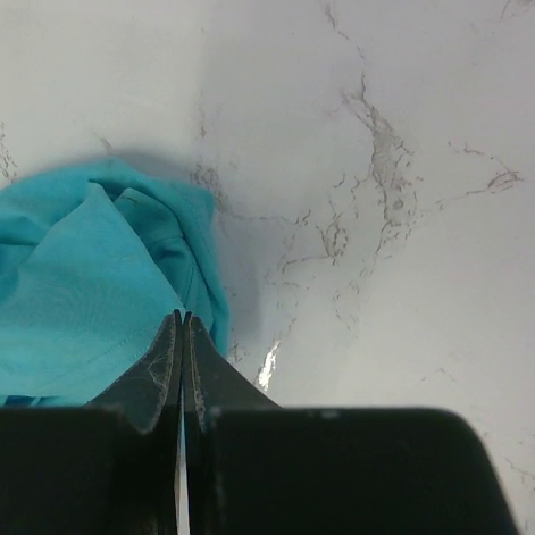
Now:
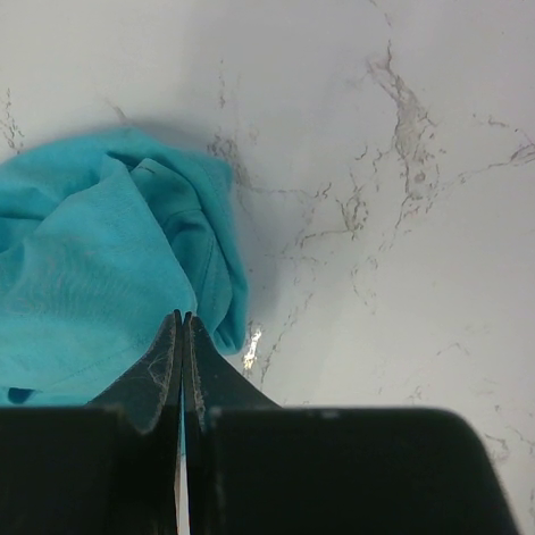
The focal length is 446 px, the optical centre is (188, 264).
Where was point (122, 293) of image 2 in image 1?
[103, 319]
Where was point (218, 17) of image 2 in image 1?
[197, 52]
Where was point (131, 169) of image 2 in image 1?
[114, 199]
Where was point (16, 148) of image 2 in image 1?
[10, 177]
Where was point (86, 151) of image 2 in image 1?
[75, 180]
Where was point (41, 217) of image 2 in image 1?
[32, 243]
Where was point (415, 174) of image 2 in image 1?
[393, 201]
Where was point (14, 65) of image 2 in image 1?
[7, 99]
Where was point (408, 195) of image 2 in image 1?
[387, 222]
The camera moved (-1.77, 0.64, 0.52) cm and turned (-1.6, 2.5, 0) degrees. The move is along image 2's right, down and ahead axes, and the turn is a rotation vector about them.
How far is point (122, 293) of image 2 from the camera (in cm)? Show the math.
Match in image 1: (103, 319)
Lens distortion: small
Without the rotation = (103, 319) rotated by (1.6, -2.5, 0) degrees = (83, 307)
Disparity in x = 83 − 122 = -39 px
Pixels from centre = 83 − 188 = -105 px
Depth = (focal length × move right − pixels from centre × move ahead) / disparity = (446 × (-1.77) − (-105) × 0.52) / (-39) = (-789.42 − (-54.6)) / (-39) = -734.82 / (-39) = 18.8 cm
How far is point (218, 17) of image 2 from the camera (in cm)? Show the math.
Match in image 1: (197, 52)
Lens distortion: small
Without the rotation = (197, 52) rotated by (1.6, -2.5, 0) degrees = (178, 37)
Disparity in x = 178 − 218 = -40 px
Pixels from centre = 178 − 188 = -10 px
Depth = (focal length × move right − pixels from centre × move ahead) / disparity = (446 × (-1.77) − (-10) × 0.52) / (-40) = (-789.42 − (-5.2)) / (-40) = -784.22 / (-40) = 19.6 cm
